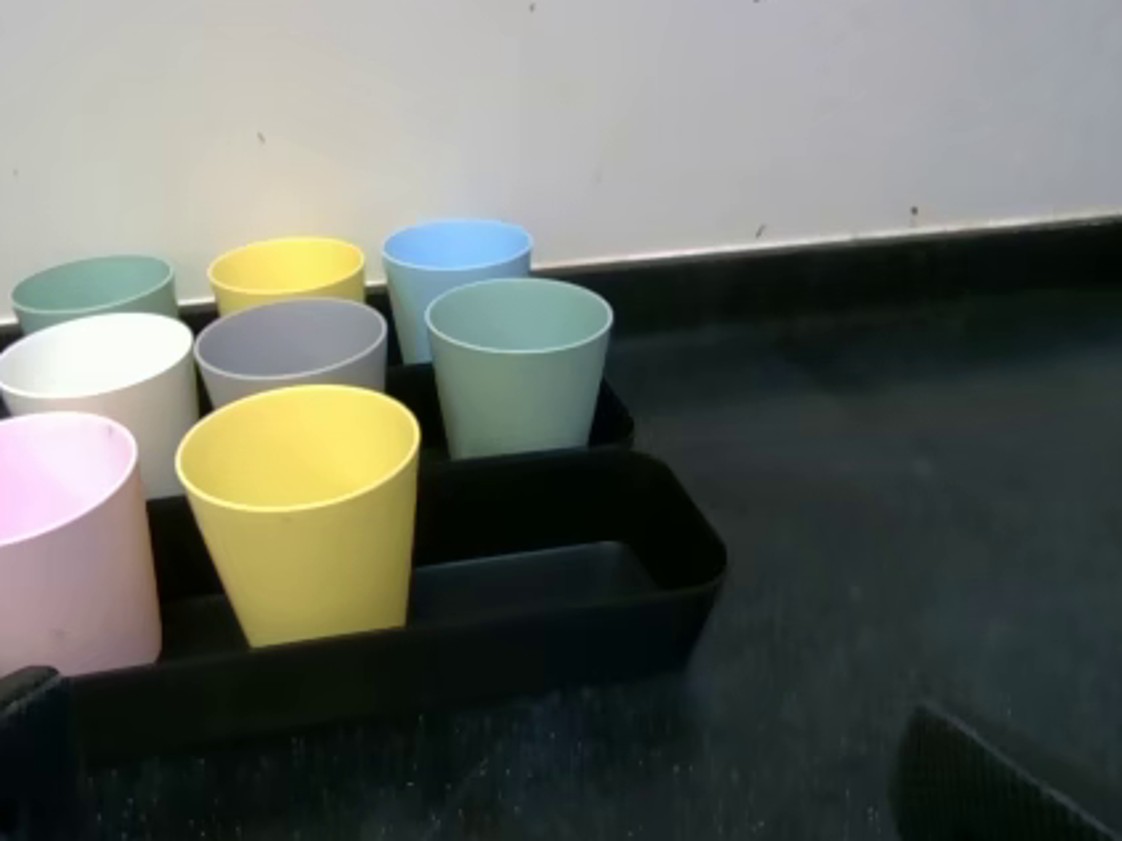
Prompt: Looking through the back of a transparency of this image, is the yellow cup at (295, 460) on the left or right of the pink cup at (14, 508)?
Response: Left.

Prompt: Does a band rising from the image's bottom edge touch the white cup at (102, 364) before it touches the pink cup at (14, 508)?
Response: No.

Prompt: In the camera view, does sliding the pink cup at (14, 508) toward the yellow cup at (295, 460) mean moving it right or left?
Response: Right.

